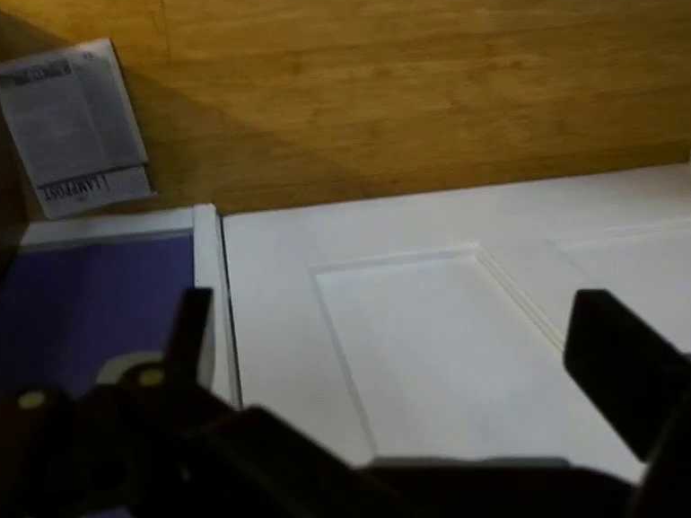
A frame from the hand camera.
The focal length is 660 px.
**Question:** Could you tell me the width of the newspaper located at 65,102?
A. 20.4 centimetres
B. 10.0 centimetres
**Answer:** A.

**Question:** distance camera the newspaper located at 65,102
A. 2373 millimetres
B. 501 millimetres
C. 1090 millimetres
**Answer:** C.

